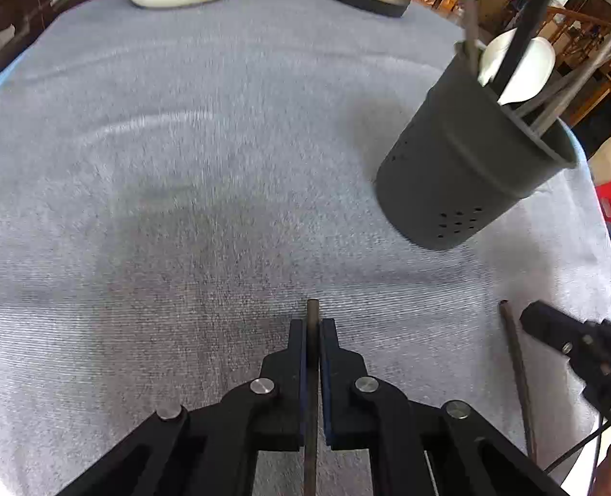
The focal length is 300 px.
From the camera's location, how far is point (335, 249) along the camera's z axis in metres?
0.15

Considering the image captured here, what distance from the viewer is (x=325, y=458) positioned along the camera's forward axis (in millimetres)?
111

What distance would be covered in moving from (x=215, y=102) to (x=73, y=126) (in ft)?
0.34

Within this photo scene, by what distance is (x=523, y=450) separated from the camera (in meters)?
0.13

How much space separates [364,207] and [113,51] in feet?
0.85

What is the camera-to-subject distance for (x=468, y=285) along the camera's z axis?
16.5 centimetres

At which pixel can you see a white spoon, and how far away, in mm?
(524, 66), 78 mm

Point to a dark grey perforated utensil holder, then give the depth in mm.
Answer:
[467,162], 107 mm

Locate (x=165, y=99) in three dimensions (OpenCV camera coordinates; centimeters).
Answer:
(-9.6, -10.2, 16.9)

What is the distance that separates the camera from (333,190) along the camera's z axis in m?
0.17

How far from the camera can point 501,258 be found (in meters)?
0.18

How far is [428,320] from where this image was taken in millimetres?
149

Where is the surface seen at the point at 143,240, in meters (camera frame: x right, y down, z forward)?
(-0.080, -0.004, 0.131)

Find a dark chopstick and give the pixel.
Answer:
(311, 403)

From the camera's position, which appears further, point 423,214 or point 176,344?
point 423,214

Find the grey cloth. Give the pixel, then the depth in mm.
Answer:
(187, 162), 154 mm

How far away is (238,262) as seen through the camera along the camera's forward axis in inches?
5.46

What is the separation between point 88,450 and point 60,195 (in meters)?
0.14

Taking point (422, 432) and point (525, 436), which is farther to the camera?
point (525, 436)

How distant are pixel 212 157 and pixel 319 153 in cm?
6.5

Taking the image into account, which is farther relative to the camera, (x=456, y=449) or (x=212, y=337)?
(x=212, y=337)
